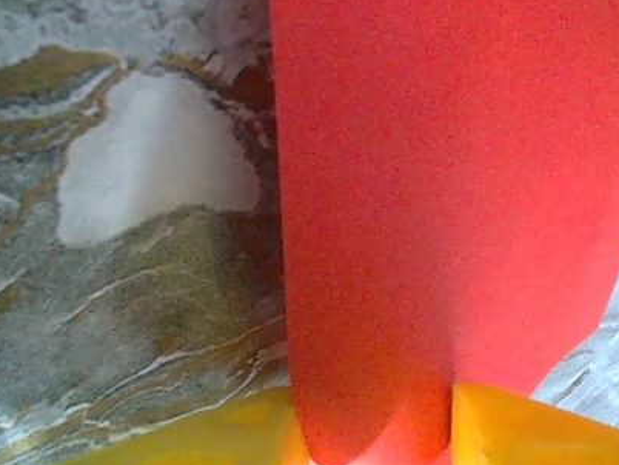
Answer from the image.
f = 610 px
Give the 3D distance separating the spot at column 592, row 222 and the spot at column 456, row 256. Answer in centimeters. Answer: approximately 4.2 cm
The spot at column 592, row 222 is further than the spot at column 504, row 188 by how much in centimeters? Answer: approximately 2.5 cm
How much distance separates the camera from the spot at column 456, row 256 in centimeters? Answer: approximately 9.5 cm
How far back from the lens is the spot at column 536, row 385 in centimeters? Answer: approximately 14.3 cm
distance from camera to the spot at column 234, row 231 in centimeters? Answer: approximately 7.2 cm
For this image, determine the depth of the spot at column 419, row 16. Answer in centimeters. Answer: approximately 6.7 cm
